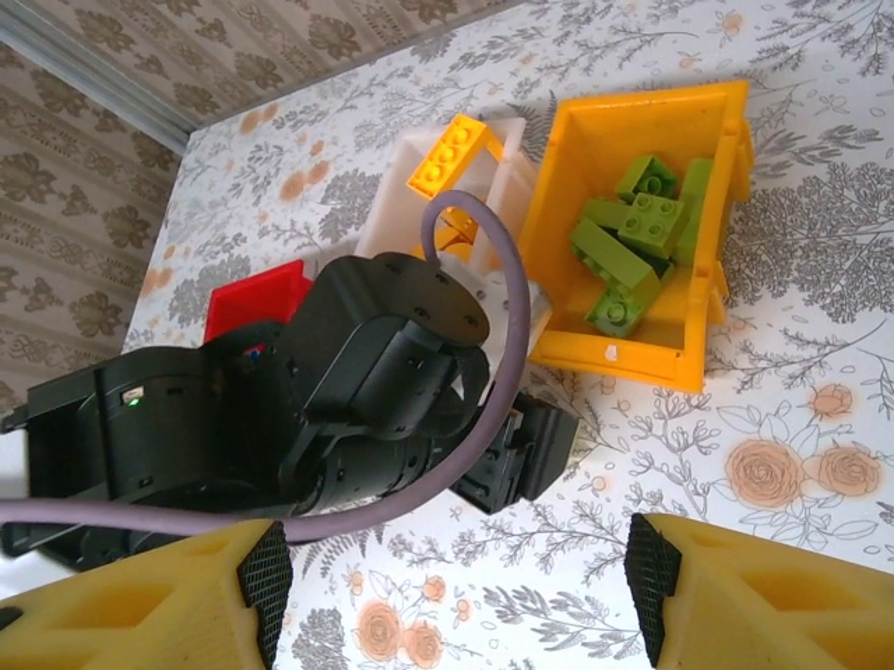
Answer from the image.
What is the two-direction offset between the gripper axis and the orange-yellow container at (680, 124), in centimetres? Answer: The gripper should go 15.0 cm to the right and 4.7 cm up.
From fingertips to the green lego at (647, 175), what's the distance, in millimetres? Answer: Distance is 354 mm.
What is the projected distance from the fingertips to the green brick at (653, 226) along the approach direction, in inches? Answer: Close to 10.5 in.
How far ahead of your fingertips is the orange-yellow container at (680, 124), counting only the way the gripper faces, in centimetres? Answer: Something like 30.5 cm.
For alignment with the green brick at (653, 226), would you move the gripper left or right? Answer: It's right for the green brick at (653, 226).
